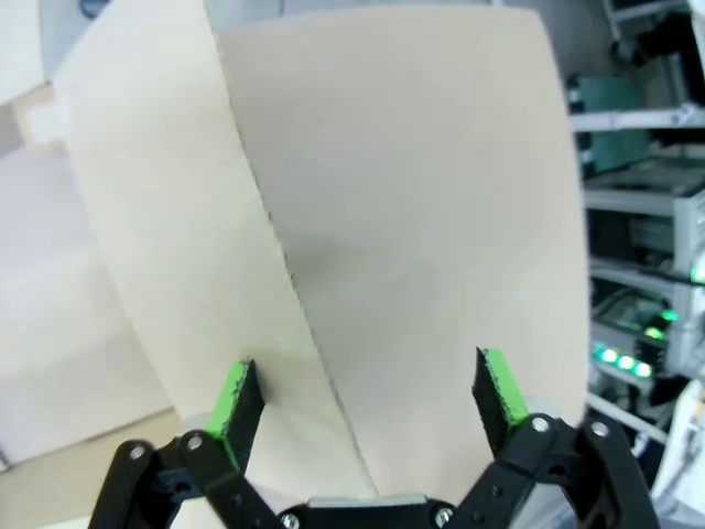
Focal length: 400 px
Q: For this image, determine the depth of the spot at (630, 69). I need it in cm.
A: Depth: 158.3 cm.
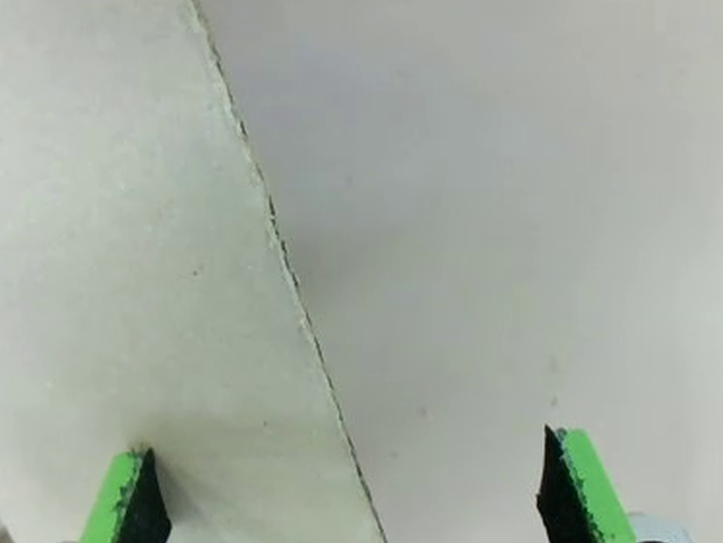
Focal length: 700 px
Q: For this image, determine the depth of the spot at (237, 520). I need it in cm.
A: Depth: 14.3 cm.
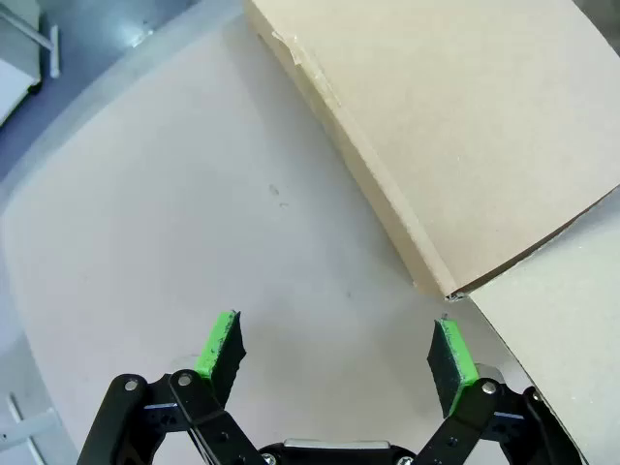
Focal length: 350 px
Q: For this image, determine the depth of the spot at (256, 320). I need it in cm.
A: Depth: 24.5 cm.
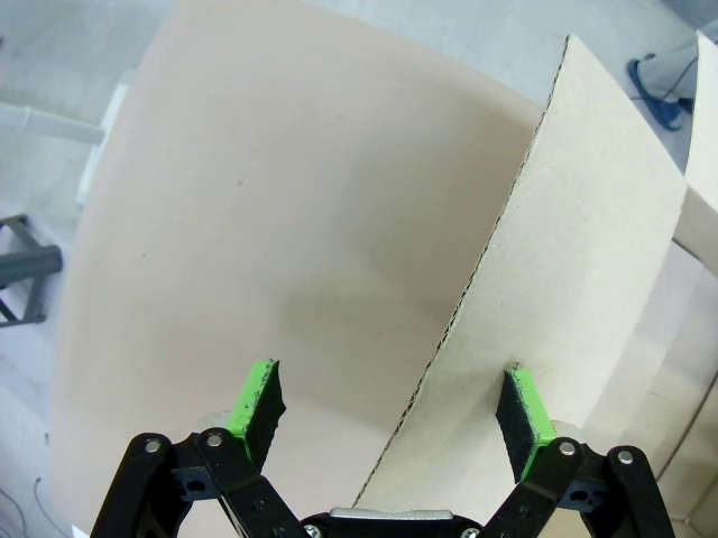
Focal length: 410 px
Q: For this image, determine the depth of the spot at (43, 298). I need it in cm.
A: Depth: 122.0 cm.
